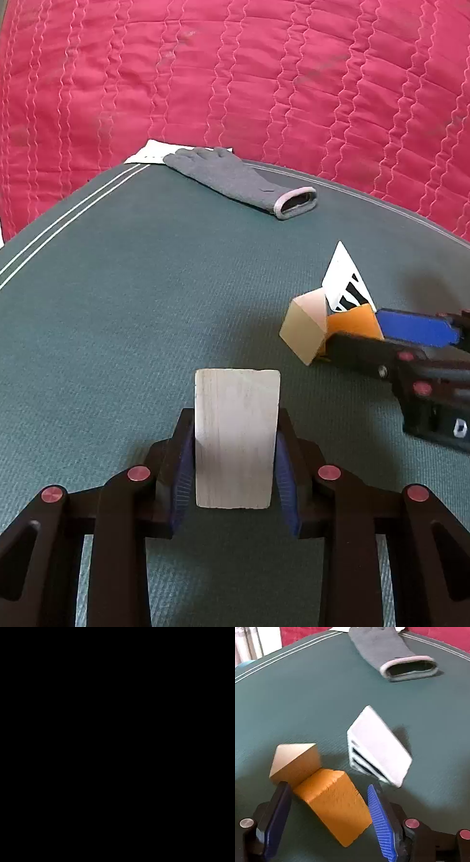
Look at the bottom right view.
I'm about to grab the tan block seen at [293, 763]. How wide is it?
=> 0.034 m.
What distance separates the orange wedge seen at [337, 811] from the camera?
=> 0.108 m.
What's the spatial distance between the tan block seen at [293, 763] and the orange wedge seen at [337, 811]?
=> 0.040 m.
